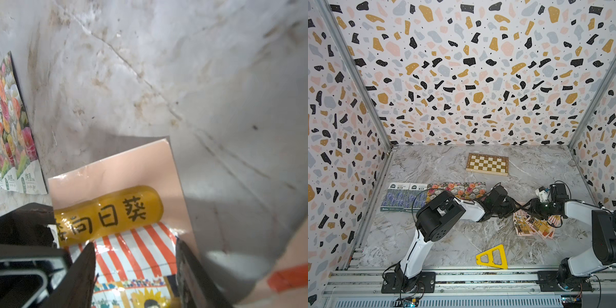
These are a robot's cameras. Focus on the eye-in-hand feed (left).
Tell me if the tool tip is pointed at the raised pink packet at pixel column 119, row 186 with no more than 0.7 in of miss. no
